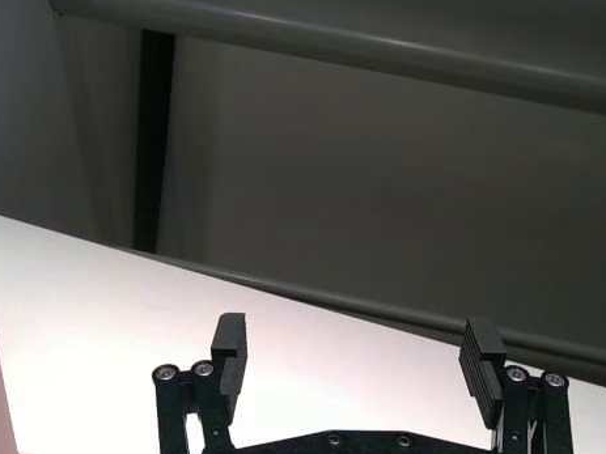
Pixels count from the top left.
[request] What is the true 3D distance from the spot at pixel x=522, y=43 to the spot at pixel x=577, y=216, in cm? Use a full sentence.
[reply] The straight-line distance between the spot at pixel x=522, y=43 and the spot at pixel x=577, y=216 is 29.6 cm.
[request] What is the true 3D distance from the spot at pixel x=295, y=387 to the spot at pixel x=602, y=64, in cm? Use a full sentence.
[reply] The straight-line distance between the spot at pixel x=295, y=387 and the spot at pixel x=602, y=64 is 74.1 cm.
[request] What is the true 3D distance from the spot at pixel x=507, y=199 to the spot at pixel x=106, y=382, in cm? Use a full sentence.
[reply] The straight-line distance between the spot at pixel x=507, y=199 and the spot at pixel x=106, y=382 is 73.4 cm.
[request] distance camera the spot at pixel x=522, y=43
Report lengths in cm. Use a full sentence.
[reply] From where the picture was taken, the spot at pixel x=522, y=43 is about 80.0 cm away.
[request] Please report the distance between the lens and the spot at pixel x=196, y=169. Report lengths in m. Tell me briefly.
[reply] The spot at pixel x=196, y=169 sits 0.945 m from the camera.
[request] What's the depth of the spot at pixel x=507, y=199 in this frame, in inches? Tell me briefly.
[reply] The depth of the spot at pixel x=507, y=199 is 33.9 in.
